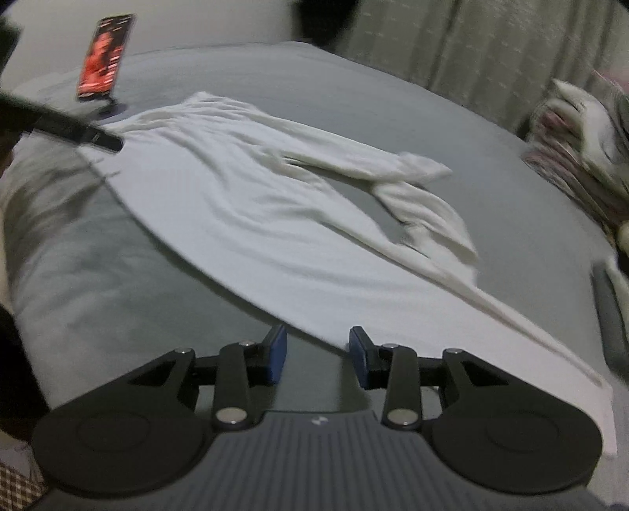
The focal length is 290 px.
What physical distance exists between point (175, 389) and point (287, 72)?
87.5 cm

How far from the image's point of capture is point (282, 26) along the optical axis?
1.881 meters

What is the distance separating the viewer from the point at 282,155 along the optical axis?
318mm

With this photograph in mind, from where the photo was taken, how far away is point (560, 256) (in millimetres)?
335

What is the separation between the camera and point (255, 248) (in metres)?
0.211

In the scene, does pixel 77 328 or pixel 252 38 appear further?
pixel 252 38

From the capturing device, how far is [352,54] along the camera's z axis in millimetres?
2110

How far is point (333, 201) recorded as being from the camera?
10.74 inches

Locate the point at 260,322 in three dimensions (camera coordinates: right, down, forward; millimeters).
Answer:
(-33, 37, 170)

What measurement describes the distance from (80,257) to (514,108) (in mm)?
2508

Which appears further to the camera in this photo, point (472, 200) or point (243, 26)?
point (243, 26)

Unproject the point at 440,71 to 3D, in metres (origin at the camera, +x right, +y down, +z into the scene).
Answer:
(0.983, -1.499, 1.820)

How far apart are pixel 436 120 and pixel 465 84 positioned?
5.482 feet

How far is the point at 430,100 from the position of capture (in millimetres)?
959

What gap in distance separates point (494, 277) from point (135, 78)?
82.5 cm

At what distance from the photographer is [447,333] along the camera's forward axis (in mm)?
190

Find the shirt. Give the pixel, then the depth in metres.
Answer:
(244, 196), 0.253 metres

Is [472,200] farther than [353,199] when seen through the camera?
Yes
